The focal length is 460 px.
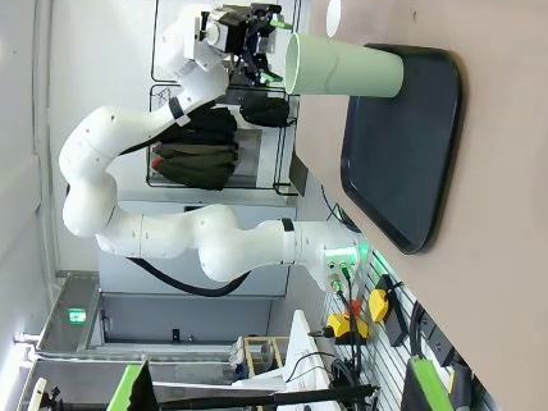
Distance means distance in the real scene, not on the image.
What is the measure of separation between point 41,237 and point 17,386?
4.906ft

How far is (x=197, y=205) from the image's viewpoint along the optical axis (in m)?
4.369

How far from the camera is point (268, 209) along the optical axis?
4.455 meters

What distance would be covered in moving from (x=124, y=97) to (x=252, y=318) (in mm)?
2845

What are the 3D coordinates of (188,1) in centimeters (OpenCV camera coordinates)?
(-76.2, -186.3, 387.7)

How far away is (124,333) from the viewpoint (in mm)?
4972

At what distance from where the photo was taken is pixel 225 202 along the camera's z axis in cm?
440.1

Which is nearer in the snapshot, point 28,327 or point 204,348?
point 28,327

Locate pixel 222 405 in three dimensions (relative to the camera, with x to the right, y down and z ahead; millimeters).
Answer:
(-92, 353, 760)

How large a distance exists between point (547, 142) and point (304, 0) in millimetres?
4168

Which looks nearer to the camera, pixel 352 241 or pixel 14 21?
pixel 352 241

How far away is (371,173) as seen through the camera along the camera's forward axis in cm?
73.1

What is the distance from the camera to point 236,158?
420.4cm

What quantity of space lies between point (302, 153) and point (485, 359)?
81.1 cm

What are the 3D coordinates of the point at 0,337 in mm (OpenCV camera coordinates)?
(-2167, 1009, 3091)

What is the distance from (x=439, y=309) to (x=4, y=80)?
11.366ft

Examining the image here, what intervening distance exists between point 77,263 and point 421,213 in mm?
4824

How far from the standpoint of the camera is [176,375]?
3.766m

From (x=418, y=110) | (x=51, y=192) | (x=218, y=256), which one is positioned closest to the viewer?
(x=418, y=110)

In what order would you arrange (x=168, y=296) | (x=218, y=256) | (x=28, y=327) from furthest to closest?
(x=168, y=296)
(x=28, y=327)
(x=218, y=256)

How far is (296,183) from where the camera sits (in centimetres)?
462.4

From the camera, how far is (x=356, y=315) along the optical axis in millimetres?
1040
